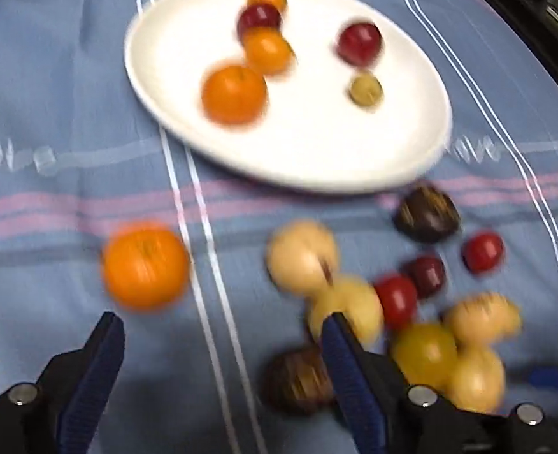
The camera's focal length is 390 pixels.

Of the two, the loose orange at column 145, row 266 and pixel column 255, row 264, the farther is pixel column 255, row 264.
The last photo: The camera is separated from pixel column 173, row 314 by 20.0 cm.
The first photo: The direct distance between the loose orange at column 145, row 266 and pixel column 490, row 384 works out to 20.0 cm.
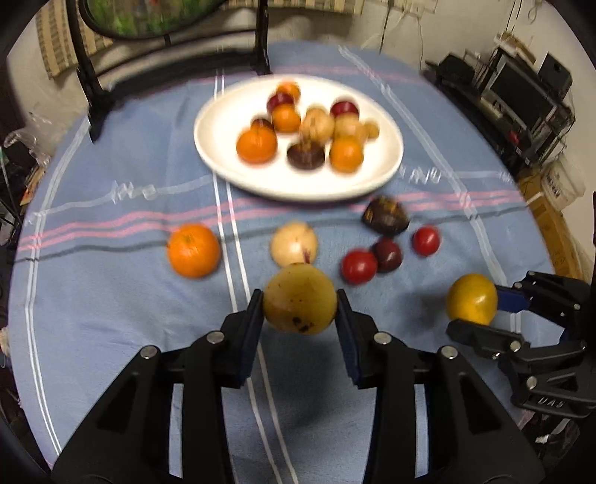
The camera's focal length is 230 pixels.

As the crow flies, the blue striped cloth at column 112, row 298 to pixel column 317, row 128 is 27.9 cm.
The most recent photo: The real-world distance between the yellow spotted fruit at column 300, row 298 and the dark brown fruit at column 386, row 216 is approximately 14.5 cm.
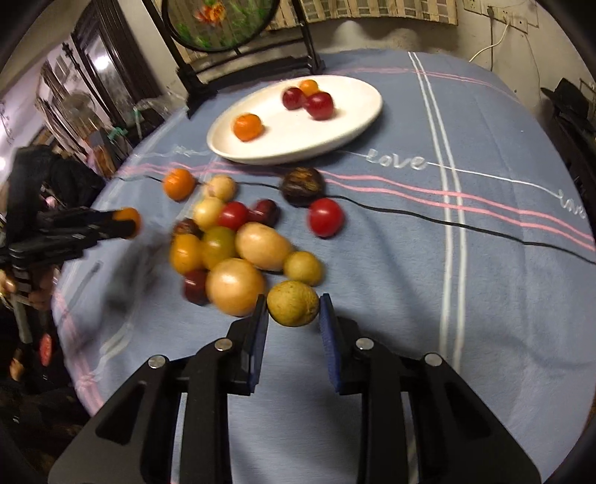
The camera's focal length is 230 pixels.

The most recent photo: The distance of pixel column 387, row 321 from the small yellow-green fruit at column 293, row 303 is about 7.9 cm.
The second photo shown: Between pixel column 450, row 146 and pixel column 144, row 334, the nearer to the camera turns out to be pixel column 144, row 334.
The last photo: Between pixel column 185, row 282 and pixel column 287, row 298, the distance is 12.1 cm.
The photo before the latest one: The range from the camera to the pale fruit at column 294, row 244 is 18.0 cm.
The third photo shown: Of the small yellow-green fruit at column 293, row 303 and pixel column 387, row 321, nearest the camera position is the small yellow-green fruit at column 293, row 303.
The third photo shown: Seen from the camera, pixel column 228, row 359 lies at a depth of 7.3 cm.
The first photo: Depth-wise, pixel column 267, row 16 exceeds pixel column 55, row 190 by 7.4 cm.
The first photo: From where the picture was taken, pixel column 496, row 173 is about 30.8 cm away.
